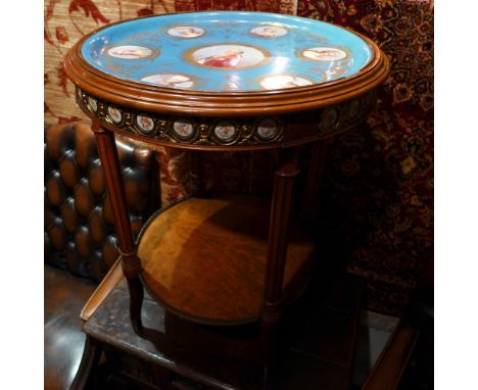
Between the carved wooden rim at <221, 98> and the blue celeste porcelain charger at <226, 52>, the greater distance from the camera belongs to the blue celeste porcelain charger.
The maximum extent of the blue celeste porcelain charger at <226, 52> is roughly 54.6 cm.
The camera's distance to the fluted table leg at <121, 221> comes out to 124.2 cm.
